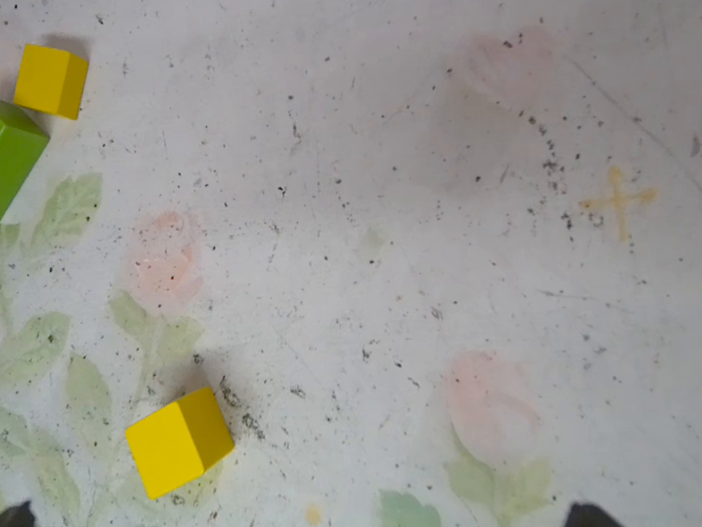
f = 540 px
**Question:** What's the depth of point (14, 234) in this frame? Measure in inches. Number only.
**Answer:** 11

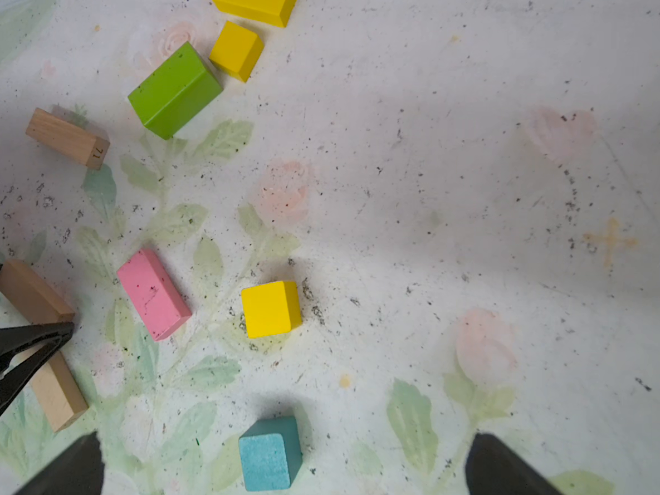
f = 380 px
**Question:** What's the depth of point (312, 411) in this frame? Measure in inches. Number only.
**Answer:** 10

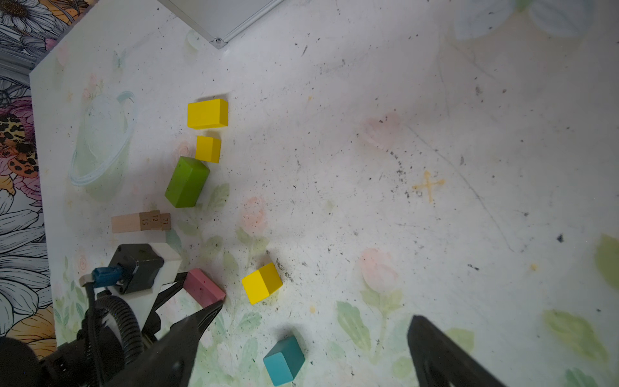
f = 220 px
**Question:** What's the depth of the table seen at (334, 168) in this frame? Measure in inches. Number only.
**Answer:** 9

